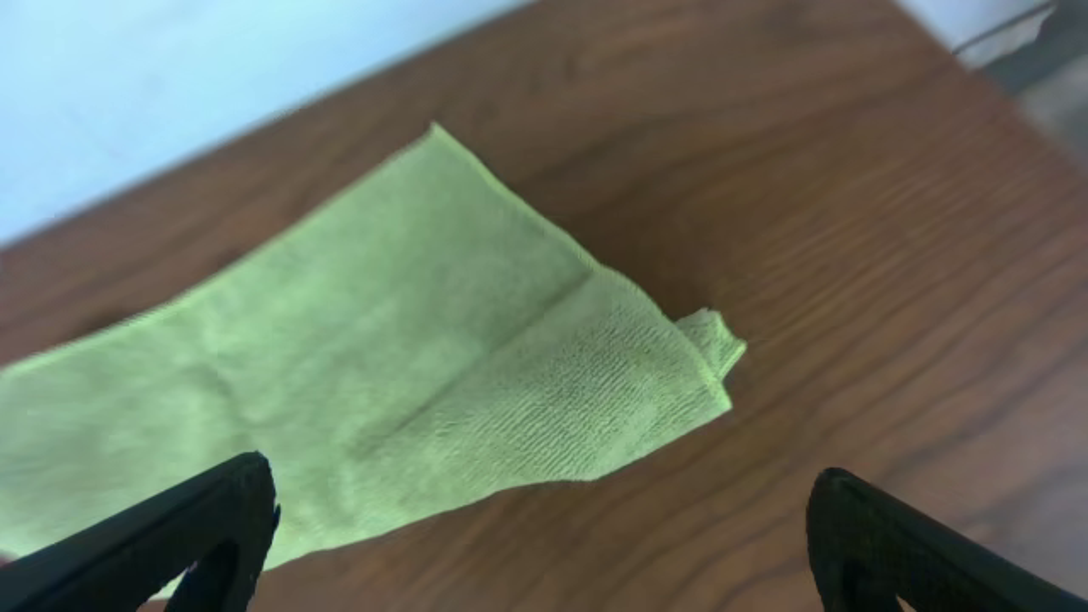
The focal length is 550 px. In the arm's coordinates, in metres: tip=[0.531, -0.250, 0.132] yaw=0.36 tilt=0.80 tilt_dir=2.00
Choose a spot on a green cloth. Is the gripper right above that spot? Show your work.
Green cloth: at (417, 351)
Going straight down, the gripper lands at: (562, 514)
Error right in the picture: about -0.064 m
Error up in the picture: about 0.067 m
Picture right, in the arm's axes = (cos(yaw), sin(yaw)) = (cos(0.36), sin(0.36)) = (0.936, 0.352)
Picture up, in the arm's axes = (-sin(yaw), cos(yaw)) = (-0.352, 0.936)
Move = error right * picture right + error up * picture up = -0.064 * (0.936, 0.352) + 0.067 * (-0.352, 0.936) = (-0.083, 0.040) m
Goal = tip + move = (0.531, -0.250) + (-0.083, 0.040) = (0.448, -0.210) m
Length of the move = sqrt((-0.083)^2 + 0.040^2) = 0.092 m
Lined up (within 0.02 m)? 0.092 >= 0.02, so no
